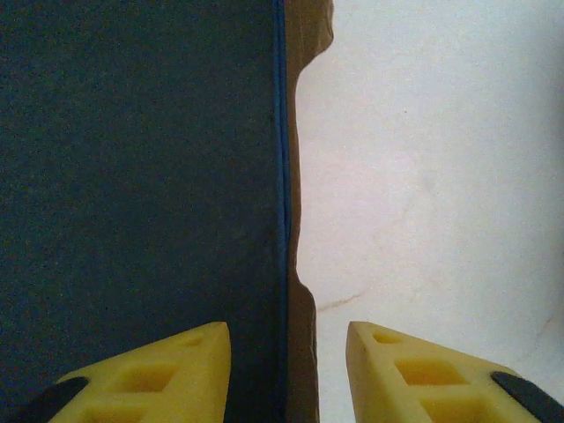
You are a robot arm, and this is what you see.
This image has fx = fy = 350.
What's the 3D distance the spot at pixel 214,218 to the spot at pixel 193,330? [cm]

5.7 centimeters.

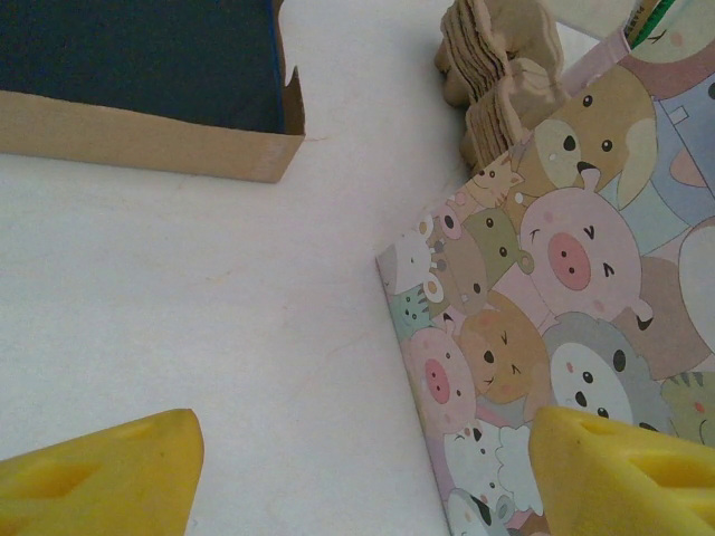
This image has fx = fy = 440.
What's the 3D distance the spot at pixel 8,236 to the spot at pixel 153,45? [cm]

15.6 centimeters.

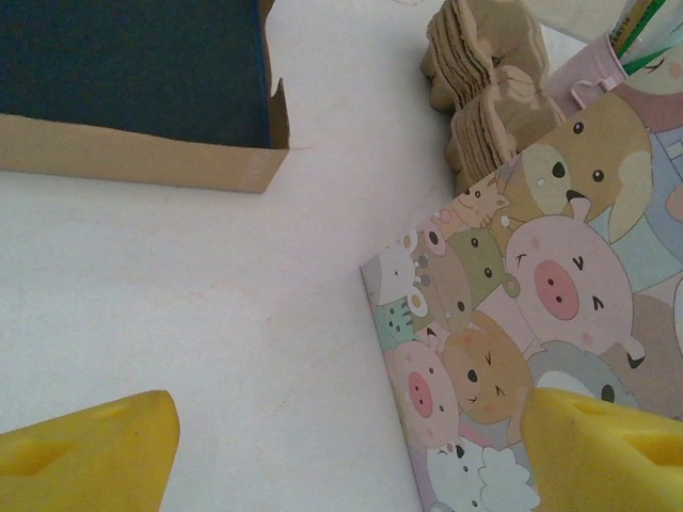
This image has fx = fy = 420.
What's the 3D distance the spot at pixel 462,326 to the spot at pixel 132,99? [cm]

25.2 centimeters.

